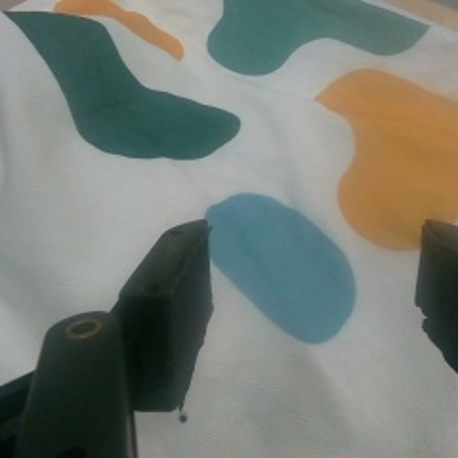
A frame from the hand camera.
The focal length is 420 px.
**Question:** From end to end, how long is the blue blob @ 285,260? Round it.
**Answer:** 7 centimetres

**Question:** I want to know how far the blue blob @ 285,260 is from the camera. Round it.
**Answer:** 16 centimetres

